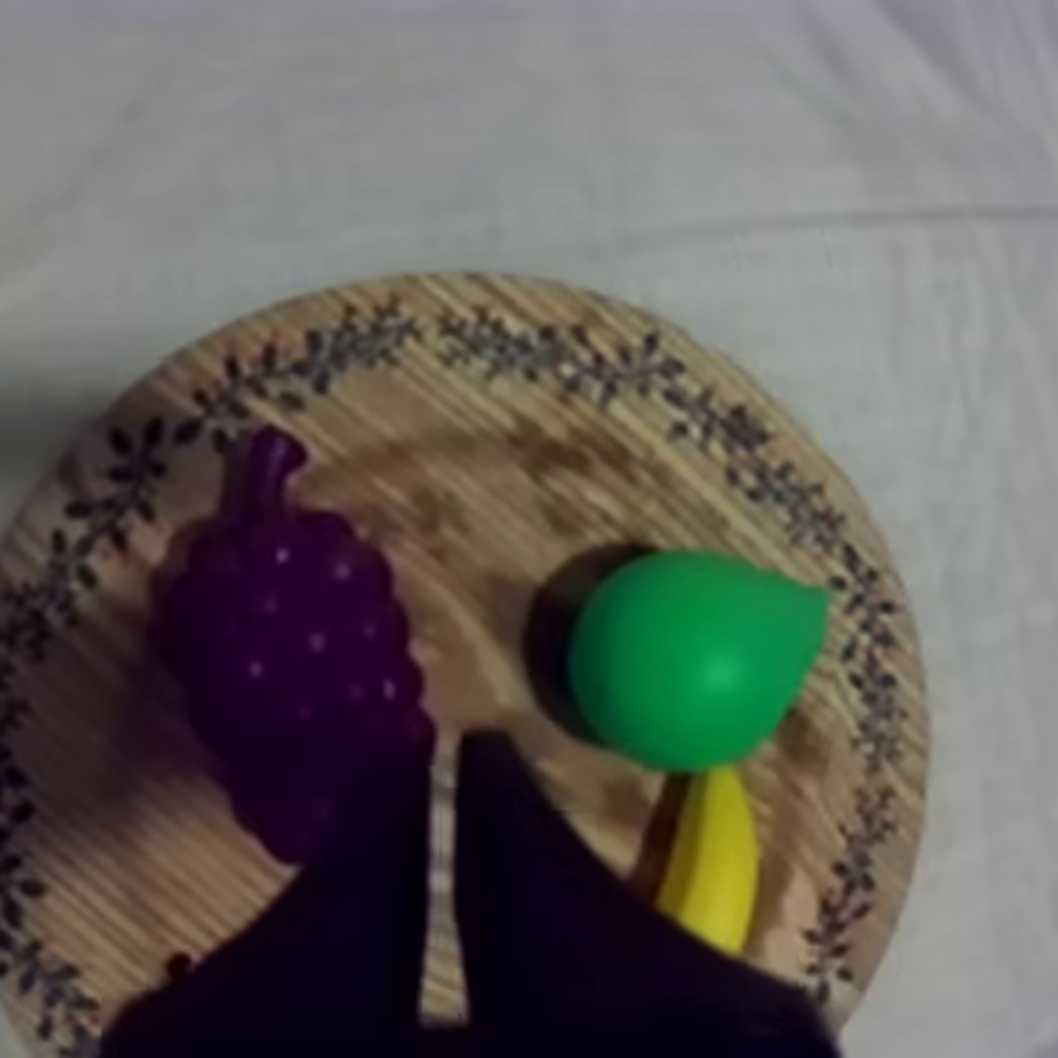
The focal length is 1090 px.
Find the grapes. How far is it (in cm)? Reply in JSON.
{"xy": [294, 662], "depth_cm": 27.8}
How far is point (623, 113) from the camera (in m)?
0.363
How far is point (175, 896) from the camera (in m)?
0.316
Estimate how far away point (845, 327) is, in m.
0.375
